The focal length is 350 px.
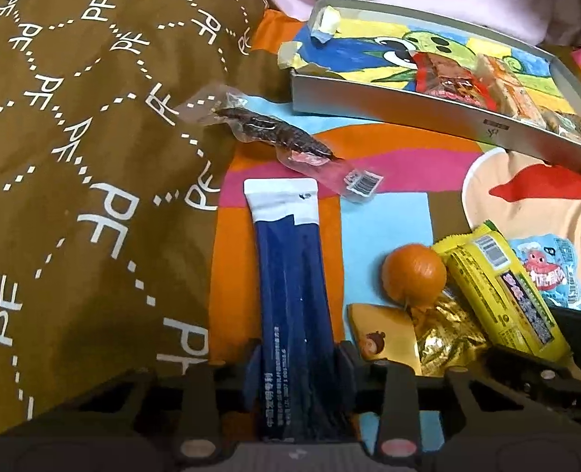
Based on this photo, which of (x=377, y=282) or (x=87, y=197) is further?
(x=377, y=282)

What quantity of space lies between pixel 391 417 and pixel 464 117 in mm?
249

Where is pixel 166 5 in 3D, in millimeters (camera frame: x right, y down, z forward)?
(-105, -198, 229)

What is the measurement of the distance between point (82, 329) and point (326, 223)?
0.14 meters

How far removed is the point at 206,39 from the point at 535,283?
30.9 centimetres

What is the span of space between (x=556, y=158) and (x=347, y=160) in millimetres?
207

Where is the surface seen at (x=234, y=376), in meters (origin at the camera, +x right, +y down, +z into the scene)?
(-0.018, 0.044, 0.101)

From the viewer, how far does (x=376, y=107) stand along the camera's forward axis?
254 mm

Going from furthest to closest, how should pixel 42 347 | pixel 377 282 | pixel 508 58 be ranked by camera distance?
pixel 508 58, pixel 377 282, pixel 42 347

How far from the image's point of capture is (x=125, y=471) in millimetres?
46

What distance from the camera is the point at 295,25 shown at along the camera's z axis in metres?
0.37

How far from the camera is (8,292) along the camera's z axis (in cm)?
12.3

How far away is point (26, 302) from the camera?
11.7cm

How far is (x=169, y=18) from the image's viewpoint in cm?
22.4

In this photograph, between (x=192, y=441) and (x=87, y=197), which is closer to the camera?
(x=192, y=441)

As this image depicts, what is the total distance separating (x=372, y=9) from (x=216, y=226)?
0.39 meters

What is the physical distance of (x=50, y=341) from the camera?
104 mm

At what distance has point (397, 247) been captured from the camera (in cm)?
19.9

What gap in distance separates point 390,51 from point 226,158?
10.23 inches

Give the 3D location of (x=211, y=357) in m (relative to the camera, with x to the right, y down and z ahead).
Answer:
(-0.036, 0.055, 0.146)

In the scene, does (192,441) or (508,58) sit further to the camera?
(508,58)

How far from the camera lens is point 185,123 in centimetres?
20.9

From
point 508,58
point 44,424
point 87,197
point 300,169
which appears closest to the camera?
point 44,424
